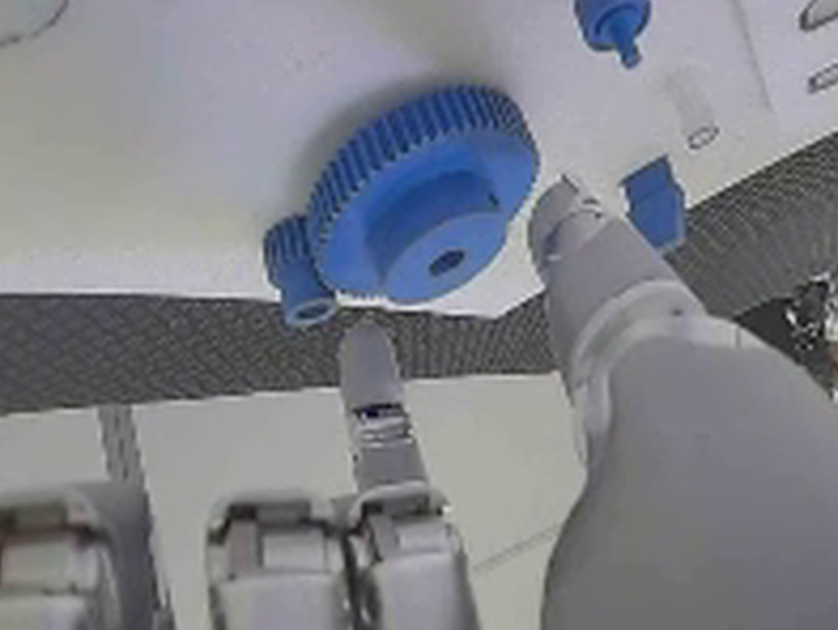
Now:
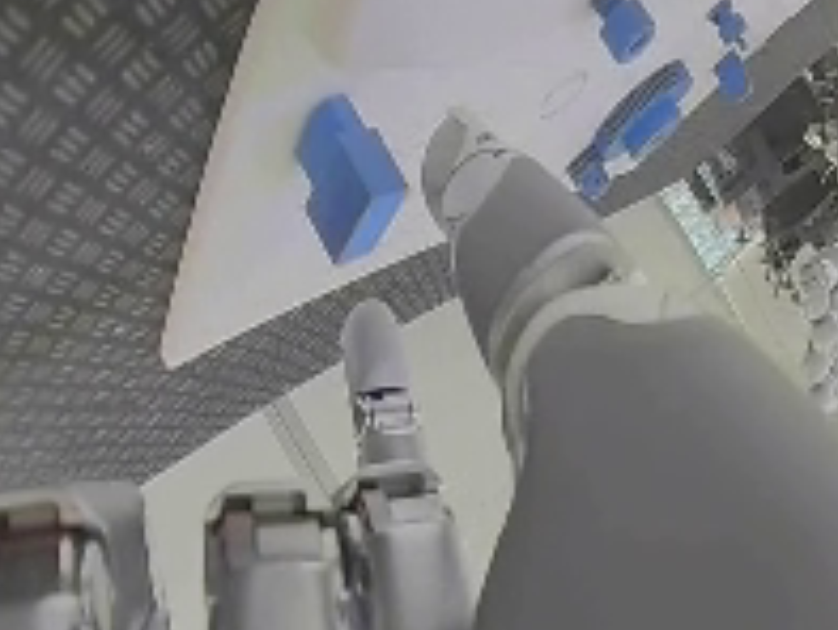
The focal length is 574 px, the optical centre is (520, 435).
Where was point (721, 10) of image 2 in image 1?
out of view
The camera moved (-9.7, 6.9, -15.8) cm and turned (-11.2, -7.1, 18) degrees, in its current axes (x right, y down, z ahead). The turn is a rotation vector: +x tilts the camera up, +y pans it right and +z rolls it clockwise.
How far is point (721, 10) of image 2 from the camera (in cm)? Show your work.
In image 1: out of view, so can't triangulate
Depth by eye ≈ 23.4 cm
